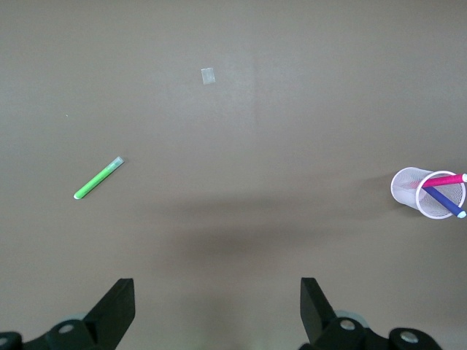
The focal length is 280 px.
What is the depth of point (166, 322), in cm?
65.9
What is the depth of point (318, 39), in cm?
56.0
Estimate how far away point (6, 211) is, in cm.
62.3
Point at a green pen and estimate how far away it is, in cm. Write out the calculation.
Location: (99, 178)
Opposite edges: (75, 198), (121, 158)
Span in pixels = √((121 - 75)² + (198 - 158)²) = 61 px
Real span ≈ 13.7 cm
Depth = focal length · real span / span in pixels = 280 · 13.7 / 61 = 62.9 cm
